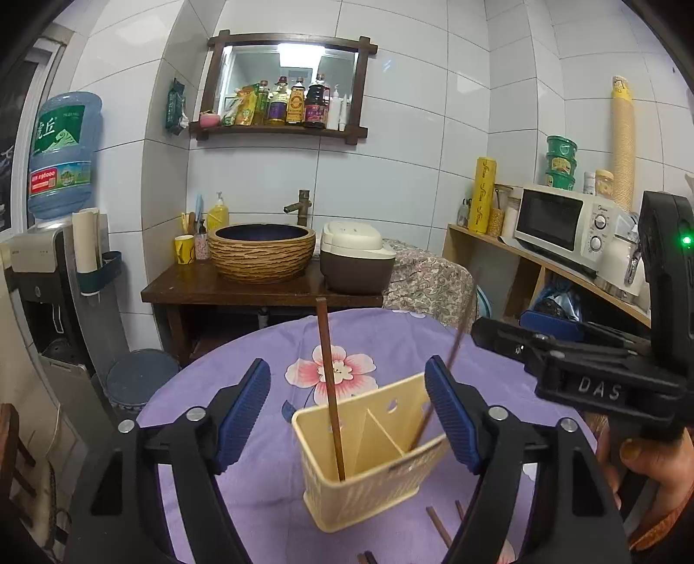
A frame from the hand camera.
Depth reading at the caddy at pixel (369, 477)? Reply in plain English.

Around 0.146 meters.

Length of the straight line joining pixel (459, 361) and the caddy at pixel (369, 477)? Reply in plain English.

~0.427 meters

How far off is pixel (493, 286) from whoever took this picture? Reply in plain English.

Approximately 1.192 meters.

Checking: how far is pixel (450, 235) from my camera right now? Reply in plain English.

Approximately 1.297 meters.

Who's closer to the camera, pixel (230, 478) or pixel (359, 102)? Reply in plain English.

The closer one is pixel (230, 478).

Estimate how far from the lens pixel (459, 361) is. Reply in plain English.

The depth is 0.512 meters.

